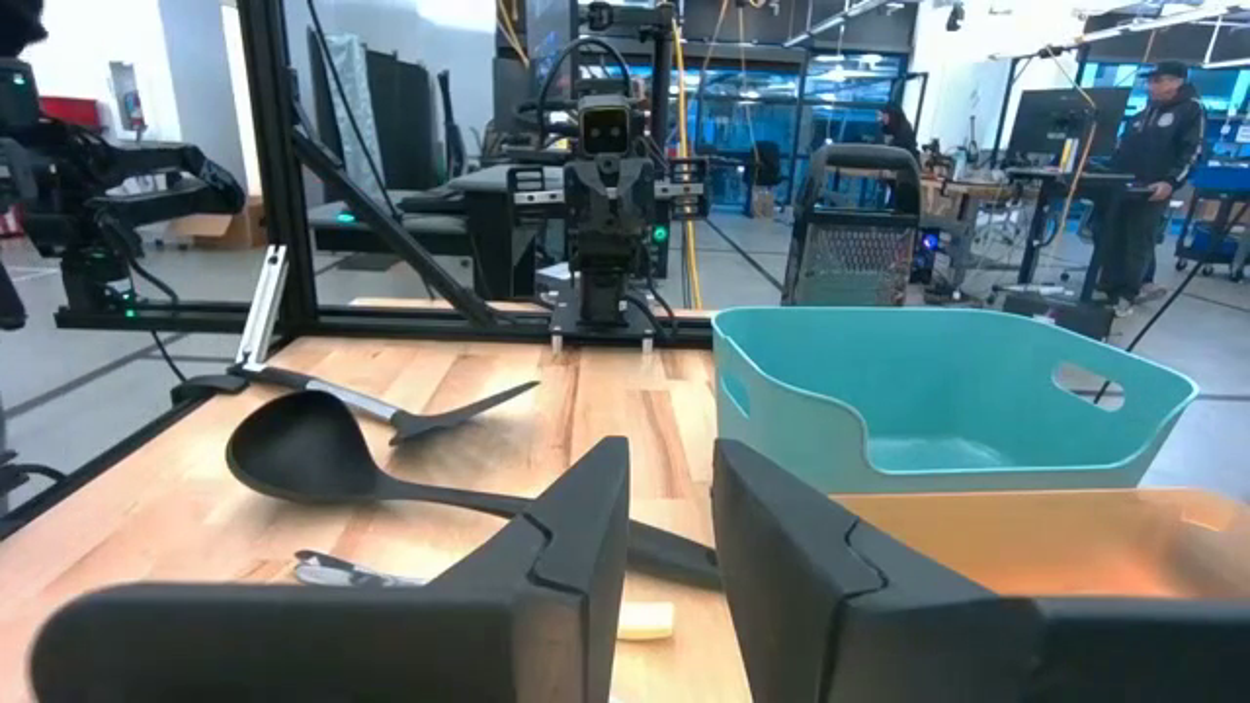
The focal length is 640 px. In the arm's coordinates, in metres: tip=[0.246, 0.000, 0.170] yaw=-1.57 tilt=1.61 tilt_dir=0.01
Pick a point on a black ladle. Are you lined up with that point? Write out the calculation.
Black ladle: pixel (297, 450)
Going straight down, the gripper lands: below the image
Gap right in the image ≈ -0.220 m
Gap up in the image ≈ 0.280 m
Image right, in the arm's axes = (cos(yaw), sin(yaw)) = (cos(-1.57), sin(-1.57)) = (0.001, -1.000)
Image up, in the arm's axes = (-sin(yaw), cos(yaw)) = (1.000, 0.001)
Move = gap right · image right + gap up · image up = -0.220 · (0.001, -1.000) + 0.280 · (1.000, 0.001) = (0.280, 0.220) m
New position = tip + move = (0.246, 0.000) + (0.280, 0.220) = (0.526, 0.220) m
Length of the move = √(0.280² + 0.220²) = 0.356 m
Lined up (within 0.02 m)? 0.356 ≥ 0.02, so no
